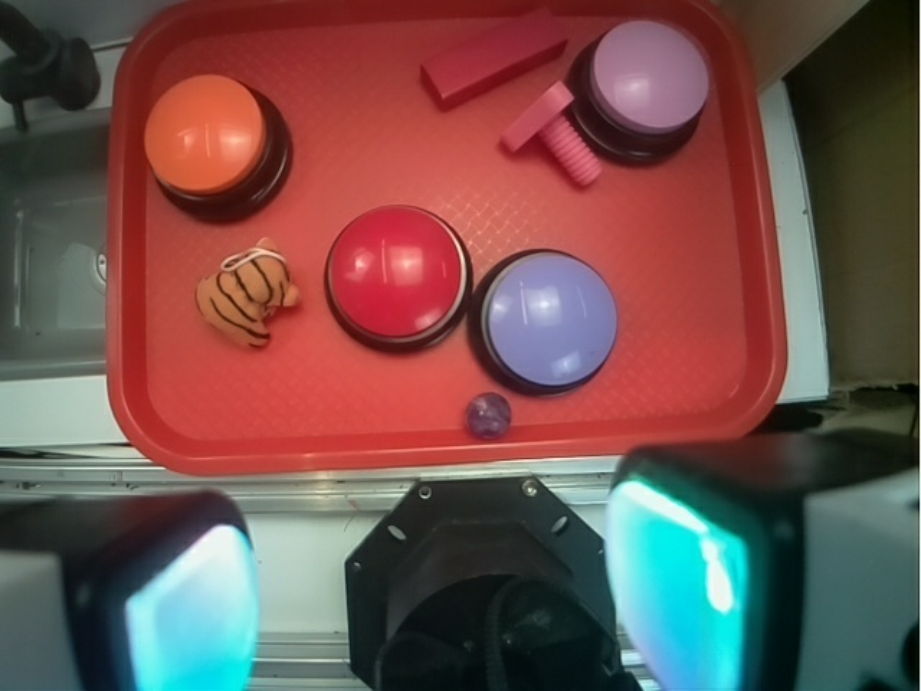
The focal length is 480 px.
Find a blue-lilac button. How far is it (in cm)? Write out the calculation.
Pixel: (546, 315)
Endpoints: (508, 383), (584, 262)
Size in pixels = √((584 − 508)² + (383 − 262)²) = 143 px
Physical size ≈ 8.0 cm
Distance from the camera = focal length × physical size ÷ size in pixels = 480 × 8.0 ÷ 143 = 26.9 cm
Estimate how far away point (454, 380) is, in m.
0.290
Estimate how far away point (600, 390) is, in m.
0.294
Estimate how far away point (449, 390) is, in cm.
29.0
